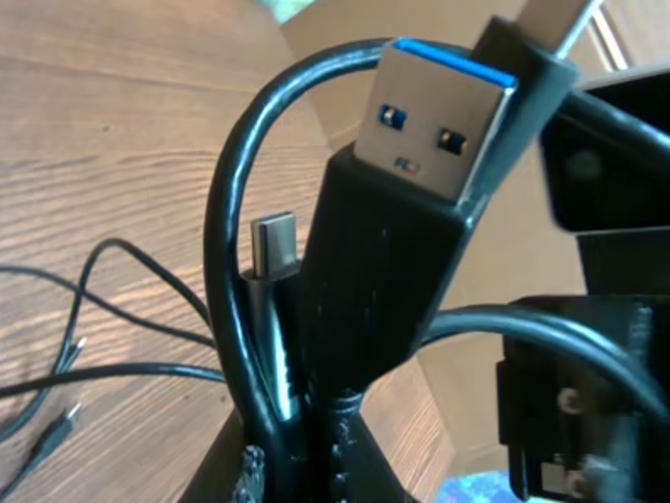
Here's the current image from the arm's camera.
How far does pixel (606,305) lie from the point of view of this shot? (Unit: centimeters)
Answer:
14.7 centimeters
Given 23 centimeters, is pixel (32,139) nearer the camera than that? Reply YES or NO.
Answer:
NO
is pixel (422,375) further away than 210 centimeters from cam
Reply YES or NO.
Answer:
NO
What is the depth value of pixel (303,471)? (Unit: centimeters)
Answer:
8.4 centimeters
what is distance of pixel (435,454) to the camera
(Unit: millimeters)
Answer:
855 millimeters
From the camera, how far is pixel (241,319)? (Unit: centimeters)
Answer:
8.1 centimeters
